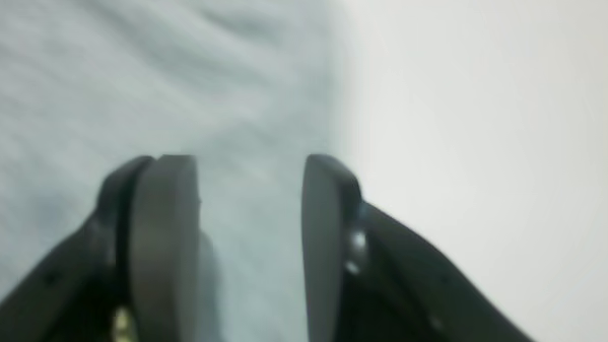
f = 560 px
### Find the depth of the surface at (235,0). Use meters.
0.208

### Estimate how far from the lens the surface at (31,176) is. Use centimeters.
17.1

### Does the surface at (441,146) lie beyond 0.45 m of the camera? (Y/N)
N

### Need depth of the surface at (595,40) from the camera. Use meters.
0.265

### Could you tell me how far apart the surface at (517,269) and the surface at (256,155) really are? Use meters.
0.124

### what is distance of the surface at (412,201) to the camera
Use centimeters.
22.3

